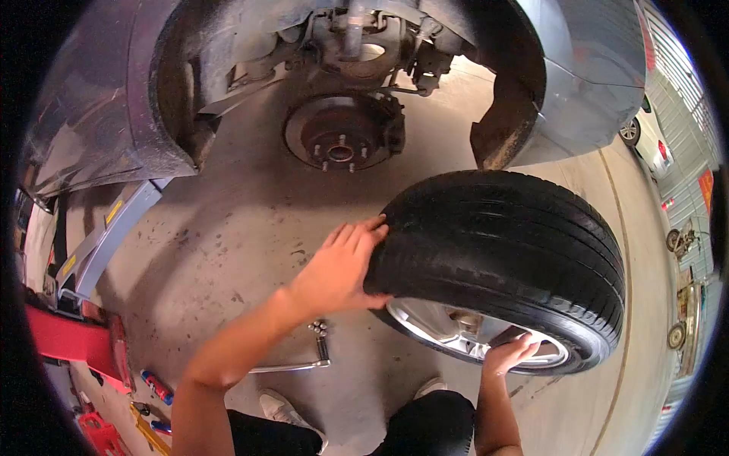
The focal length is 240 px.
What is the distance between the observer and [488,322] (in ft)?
1.065

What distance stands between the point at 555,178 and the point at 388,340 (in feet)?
4.800

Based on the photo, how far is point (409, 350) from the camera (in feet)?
2.279

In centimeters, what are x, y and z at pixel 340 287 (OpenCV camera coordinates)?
(-4.3, 8.8, 31.5)

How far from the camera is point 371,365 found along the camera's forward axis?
65.3 centimetres

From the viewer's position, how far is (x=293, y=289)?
0.303 metres

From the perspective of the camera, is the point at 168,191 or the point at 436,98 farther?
the point at 436,98

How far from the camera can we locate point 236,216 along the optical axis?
31.12 inches

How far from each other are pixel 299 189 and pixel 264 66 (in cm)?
49.8

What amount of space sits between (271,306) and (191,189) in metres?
0.859

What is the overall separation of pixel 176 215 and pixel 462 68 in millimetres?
2257

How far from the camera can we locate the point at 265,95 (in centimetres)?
96.2

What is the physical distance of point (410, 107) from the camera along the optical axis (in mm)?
1204

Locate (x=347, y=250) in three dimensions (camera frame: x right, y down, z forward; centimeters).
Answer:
(-3.5, 4.0, 33.7)

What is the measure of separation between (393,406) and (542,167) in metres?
1.487

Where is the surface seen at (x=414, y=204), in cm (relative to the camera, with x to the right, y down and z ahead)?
(6.2, -2.7, 33.9)

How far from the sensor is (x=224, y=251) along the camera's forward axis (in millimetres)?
728

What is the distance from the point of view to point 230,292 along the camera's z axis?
67.7 cm

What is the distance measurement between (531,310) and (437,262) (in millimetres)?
123
